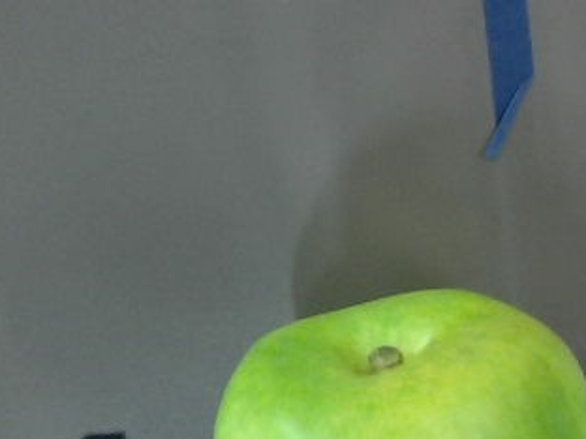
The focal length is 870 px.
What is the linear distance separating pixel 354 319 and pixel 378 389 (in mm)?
24

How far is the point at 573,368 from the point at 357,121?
0.073 meters

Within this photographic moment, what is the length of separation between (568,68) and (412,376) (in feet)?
0.258

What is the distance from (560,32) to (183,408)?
0.134 meters

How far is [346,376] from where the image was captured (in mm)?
180

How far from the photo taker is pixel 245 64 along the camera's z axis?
20.8 cm

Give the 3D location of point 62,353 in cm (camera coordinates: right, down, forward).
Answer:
(-6.1, 3.5, 23.7)

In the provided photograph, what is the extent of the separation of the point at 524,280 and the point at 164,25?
10.6 centimetres

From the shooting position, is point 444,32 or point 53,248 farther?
point 53,248

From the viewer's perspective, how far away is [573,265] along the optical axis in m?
0.207

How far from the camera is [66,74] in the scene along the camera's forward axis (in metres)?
0.216

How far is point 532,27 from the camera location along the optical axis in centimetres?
19.4

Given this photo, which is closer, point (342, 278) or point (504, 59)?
point (504, 59)

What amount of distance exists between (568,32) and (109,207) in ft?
0.392

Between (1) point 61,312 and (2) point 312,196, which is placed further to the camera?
(1) point 61,312

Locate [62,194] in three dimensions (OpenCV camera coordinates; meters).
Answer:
(-0.059, -0.007, 0.225)

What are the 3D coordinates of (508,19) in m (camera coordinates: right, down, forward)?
(0.049, -0.046, 0.195)

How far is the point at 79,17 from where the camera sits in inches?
8.34

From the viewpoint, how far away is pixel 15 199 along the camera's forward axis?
227 millimetres

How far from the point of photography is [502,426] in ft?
0.551

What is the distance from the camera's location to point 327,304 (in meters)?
0.220
